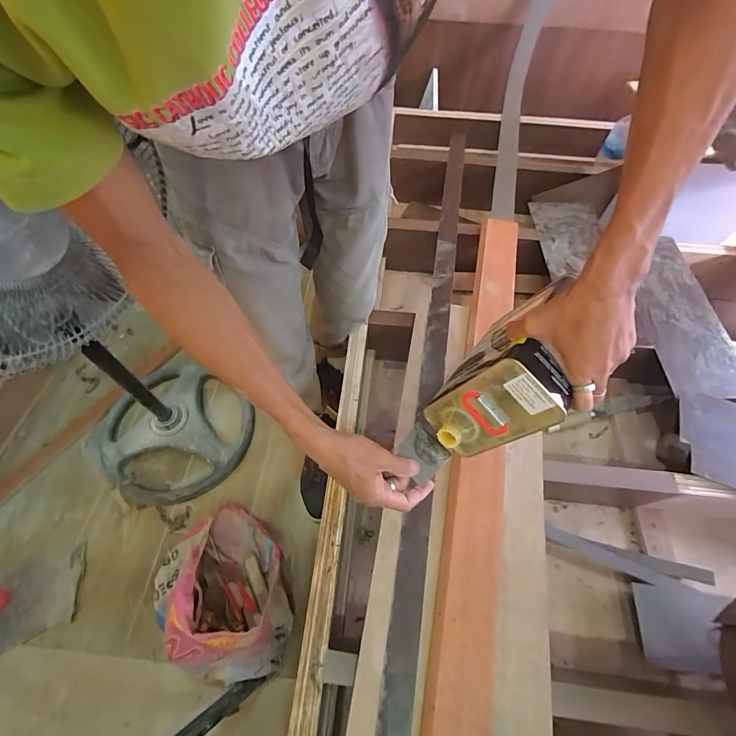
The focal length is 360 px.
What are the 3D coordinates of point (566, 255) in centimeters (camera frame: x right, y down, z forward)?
(49.0, -27.8, 90.1)

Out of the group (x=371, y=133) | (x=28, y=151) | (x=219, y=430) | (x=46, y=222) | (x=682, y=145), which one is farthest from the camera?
(x=219, y=430)

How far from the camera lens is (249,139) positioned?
0.236 metres

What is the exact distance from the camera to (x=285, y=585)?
832 millimetres

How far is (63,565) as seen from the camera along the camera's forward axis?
2.756 ft

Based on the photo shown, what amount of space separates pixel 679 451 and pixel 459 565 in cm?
62.8

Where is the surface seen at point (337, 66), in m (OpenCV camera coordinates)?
(-0.019, -0.191, 0.231)

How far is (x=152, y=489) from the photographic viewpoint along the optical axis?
3.039ft

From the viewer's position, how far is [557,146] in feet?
4.190

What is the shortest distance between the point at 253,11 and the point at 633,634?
0.960 meters

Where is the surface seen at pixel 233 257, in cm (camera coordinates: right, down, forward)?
(-18.5, -15.2, 49.9)

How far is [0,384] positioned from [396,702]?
1.177m

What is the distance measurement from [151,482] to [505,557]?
862 millimetres

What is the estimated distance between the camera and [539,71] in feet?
4.622

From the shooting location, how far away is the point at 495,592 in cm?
51.8

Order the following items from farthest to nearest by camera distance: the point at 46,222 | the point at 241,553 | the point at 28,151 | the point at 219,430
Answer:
1. the point at 219,430
2. the point at 241,553
3. the point at 46,222
4. the point at 28,151

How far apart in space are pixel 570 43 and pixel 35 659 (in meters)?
2.374

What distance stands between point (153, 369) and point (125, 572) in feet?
1.811

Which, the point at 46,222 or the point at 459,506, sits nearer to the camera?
the point at 46,222

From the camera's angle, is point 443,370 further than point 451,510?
Yes

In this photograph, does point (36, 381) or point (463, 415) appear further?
point (36, 381)

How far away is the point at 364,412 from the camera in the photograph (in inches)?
30.75

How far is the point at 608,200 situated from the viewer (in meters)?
1.057
